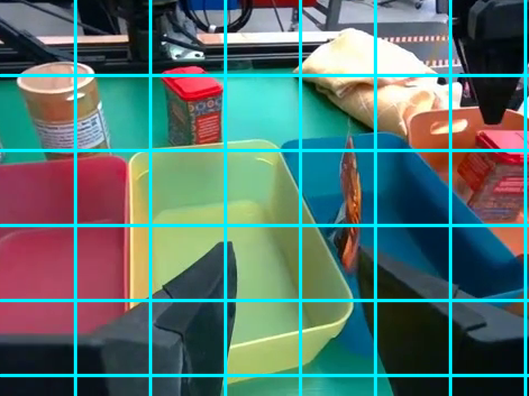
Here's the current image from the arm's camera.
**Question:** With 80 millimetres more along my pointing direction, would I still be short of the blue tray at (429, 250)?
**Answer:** yes

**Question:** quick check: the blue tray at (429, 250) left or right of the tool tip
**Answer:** right

